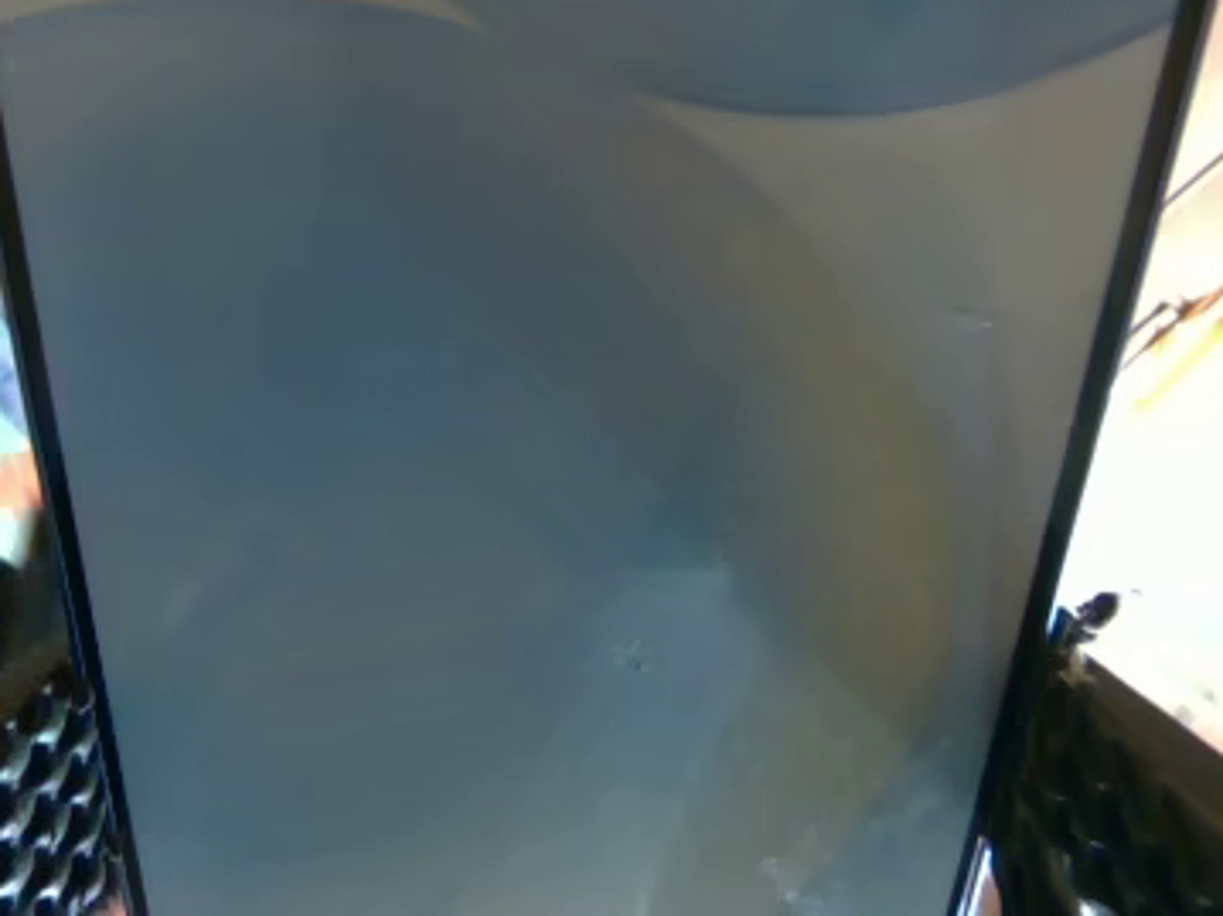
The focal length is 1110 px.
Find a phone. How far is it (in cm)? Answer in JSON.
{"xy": [591, 342], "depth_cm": 7.6}
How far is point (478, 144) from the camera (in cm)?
7.1
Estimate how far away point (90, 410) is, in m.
0.079
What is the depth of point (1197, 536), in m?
1.105
